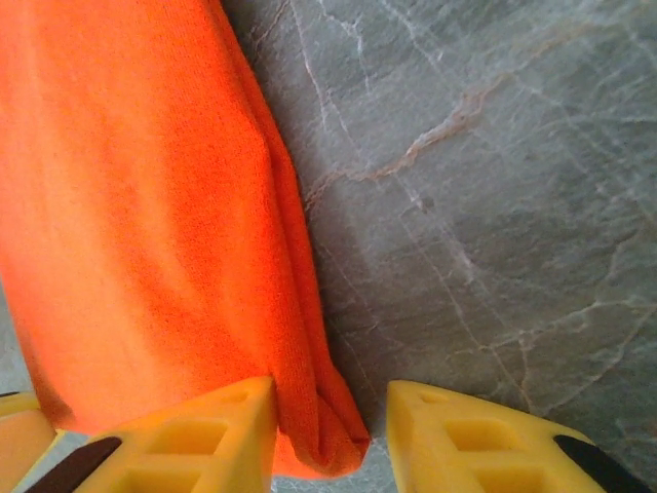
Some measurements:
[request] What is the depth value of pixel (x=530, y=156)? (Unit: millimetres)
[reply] That's 63 mm.
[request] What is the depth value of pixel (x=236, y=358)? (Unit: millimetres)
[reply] That's 100 mm.
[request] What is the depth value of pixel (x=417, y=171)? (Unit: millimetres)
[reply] That's 74 mm.
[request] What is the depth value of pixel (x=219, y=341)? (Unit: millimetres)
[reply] That's 102 mm.
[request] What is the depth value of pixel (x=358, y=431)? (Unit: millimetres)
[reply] That's 96 mm.
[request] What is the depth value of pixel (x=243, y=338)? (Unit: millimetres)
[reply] That's 96 mm.
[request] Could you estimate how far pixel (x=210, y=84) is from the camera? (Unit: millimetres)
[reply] It's 85 mm away.
